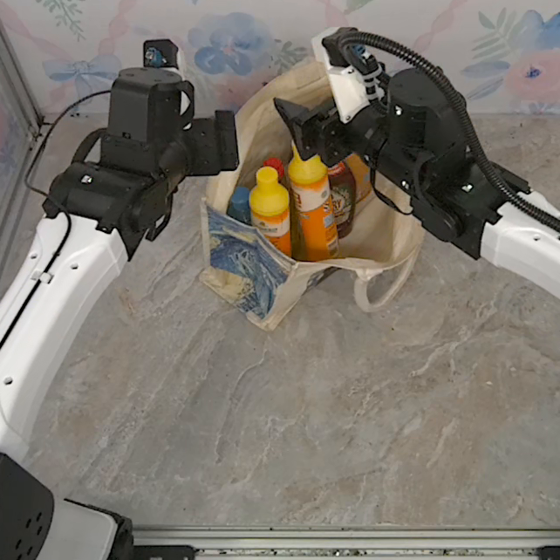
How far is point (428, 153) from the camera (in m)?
0.601
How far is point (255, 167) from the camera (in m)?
0.848
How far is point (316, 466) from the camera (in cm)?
84.9
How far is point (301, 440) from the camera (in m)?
0.864
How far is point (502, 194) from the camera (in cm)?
56.4
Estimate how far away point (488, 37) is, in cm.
113.7
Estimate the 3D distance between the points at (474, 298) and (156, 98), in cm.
63.0
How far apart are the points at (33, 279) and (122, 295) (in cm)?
53.9
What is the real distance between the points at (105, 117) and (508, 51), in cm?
76.0
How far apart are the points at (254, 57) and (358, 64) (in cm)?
58.9
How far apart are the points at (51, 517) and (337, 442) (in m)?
0.453
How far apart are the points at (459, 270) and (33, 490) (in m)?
0.732
